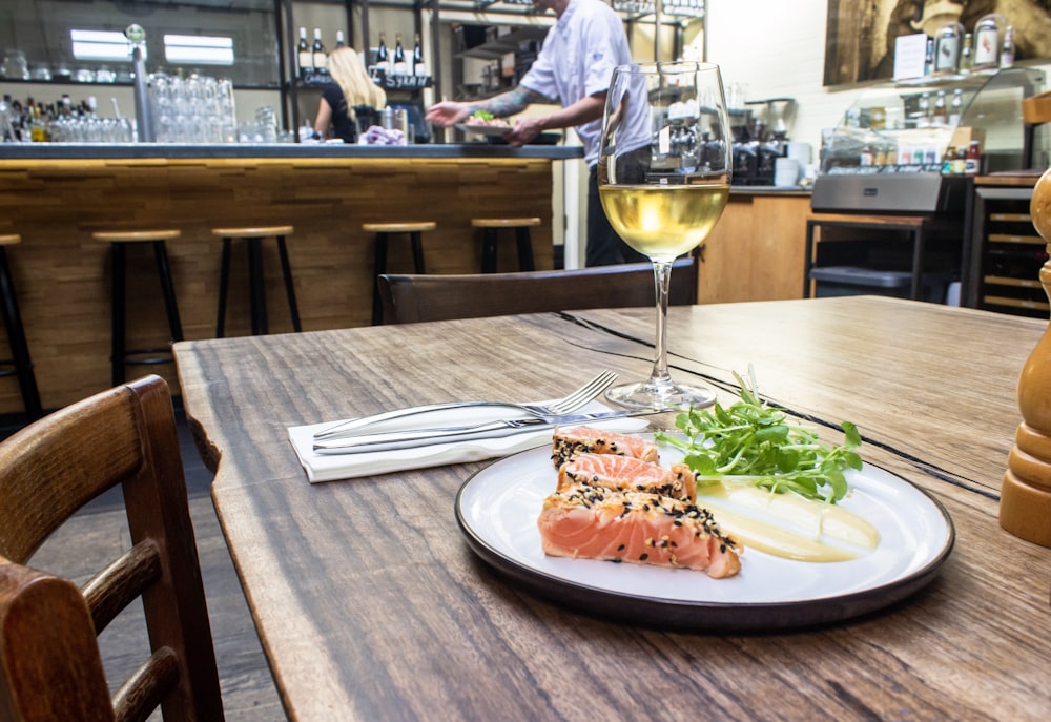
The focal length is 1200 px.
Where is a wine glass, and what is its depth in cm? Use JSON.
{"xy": [664, 187], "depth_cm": 85.0}
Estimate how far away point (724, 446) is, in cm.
66.4
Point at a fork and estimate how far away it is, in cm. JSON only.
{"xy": [527, 406], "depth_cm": 80.0}
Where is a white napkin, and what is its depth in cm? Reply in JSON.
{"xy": [433, 452], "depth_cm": 71.8}
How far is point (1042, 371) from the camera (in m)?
0.608
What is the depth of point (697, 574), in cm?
55.3
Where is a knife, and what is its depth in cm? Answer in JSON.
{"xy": [458, 434], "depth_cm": 74.2}
